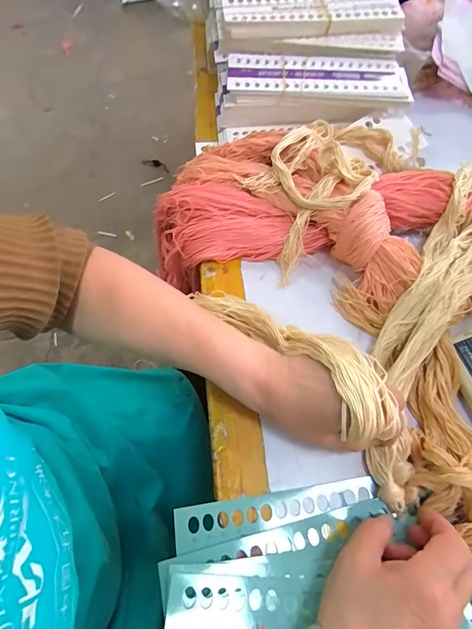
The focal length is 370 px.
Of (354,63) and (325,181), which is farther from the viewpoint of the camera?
(354,63)

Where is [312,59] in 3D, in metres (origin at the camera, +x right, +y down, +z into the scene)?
(0.110, -0.367, 0.530)

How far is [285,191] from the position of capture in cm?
45.3

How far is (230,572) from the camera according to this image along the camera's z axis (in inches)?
11.75

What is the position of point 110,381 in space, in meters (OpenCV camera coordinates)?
(-0.175, 0.094, 0.513)

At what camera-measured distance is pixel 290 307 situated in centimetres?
43.0

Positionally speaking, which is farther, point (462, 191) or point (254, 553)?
point (462, 191)

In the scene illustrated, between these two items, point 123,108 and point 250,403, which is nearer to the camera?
point 250,403

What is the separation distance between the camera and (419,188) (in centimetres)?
44.1

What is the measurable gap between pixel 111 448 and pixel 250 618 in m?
0.25

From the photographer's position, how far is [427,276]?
1.237 feet

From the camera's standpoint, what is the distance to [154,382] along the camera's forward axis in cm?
51.8

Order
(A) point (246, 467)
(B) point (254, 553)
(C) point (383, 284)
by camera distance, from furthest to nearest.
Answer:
(C) point (383, 284) → (A) point (246, 467) → (B) point (254, 553)

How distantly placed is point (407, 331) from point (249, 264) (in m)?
0.19

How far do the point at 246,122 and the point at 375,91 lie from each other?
0.588 ft

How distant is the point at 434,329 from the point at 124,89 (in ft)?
5.91

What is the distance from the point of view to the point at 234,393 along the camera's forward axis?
32.9cm

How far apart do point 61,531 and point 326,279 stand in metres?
0.36

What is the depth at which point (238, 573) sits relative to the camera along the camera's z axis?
0.979ft

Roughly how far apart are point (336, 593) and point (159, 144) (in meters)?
1.63

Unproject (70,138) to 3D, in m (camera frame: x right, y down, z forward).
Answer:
(-0.673, -0.714, 1.489)

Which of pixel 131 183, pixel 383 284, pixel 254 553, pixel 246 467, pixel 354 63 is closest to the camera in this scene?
pixel 254 553

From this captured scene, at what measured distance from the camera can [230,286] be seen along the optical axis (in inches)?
17.43
